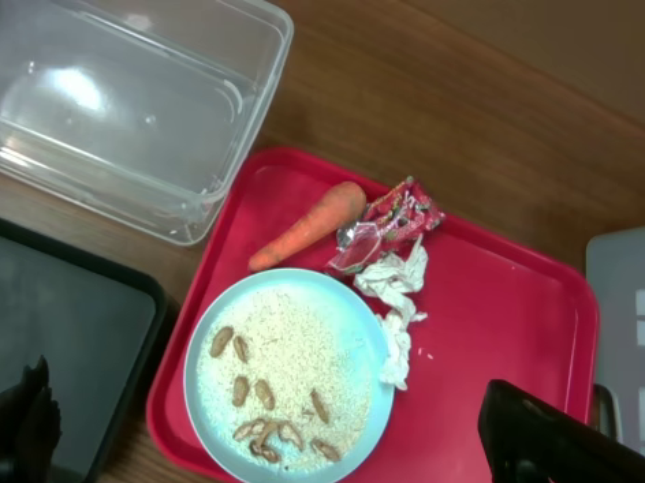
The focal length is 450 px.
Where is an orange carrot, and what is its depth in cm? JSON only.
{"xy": [339, 206], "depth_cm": 41.2}
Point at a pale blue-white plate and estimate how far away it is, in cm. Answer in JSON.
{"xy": [336, 295], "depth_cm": 40.4}
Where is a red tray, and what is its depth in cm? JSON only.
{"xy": [509, 329], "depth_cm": 45.3}
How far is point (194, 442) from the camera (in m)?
0.363
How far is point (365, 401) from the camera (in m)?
0.396
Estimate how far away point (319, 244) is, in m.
0.431
